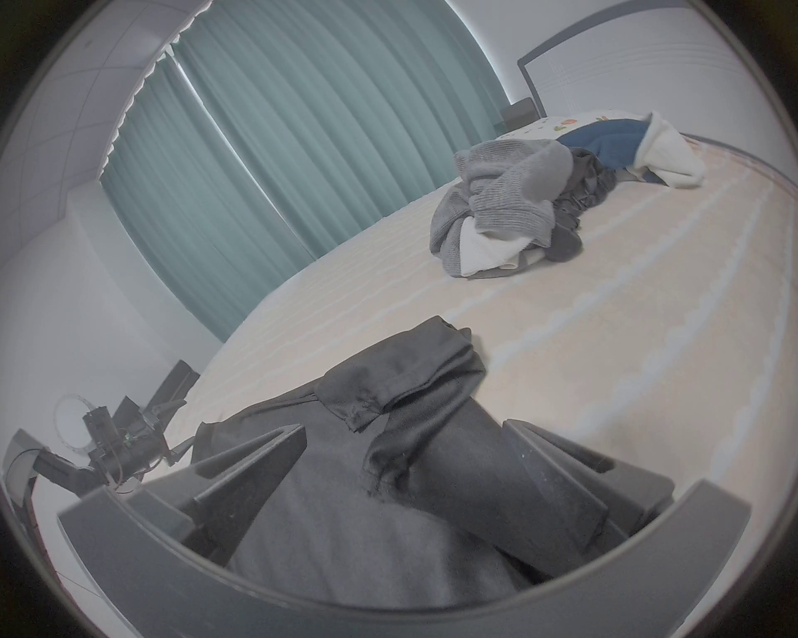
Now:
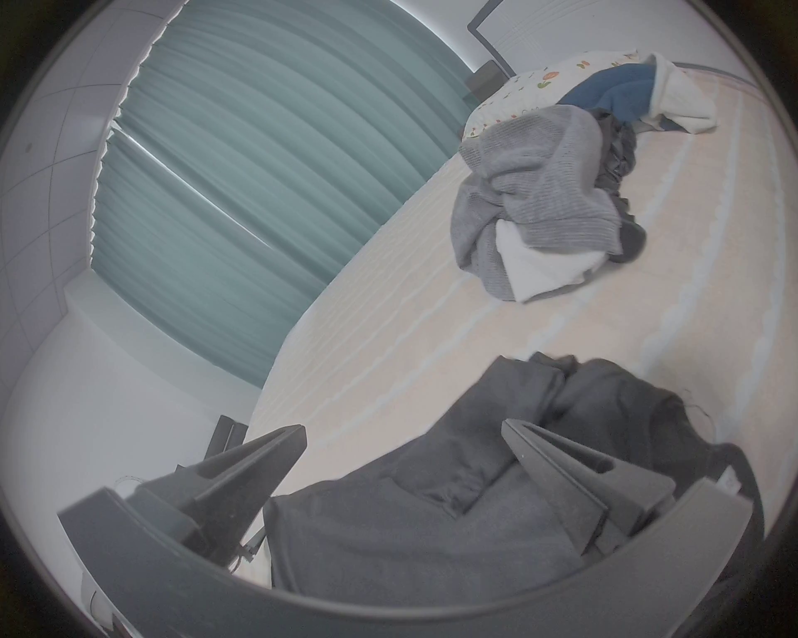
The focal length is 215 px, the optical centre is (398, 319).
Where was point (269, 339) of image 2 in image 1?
[247, 297]
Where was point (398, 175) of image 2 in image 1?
[413, 177]
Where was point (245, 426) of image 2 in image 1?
[198, 375]
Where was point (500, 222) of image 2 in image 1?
[469, 218]
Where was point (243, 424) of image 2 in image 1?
[197, 373]
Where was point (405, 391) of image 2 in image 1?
[354, 335]
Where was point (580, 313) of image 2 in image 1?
[507, 289]
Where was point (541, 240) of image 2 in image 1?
[484, 224]
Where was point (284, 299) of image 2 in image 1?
[273, 261]
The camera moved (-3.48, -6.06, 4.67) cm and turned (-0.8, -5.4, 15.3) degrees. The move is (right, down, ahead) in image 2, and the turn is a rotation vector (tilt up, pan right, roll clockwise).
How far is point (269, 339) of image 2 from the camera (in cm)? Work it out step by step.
Same point in image 1: (247, 297)
Lens distortion: too large to triangulate
Depth ≈ 179.2 cm
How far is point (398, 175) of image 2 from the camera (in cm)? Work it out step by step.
Same point in image 1: (413, 177)
Lens distortion: too large to triangulate
Depth ≈ 115.4 cm
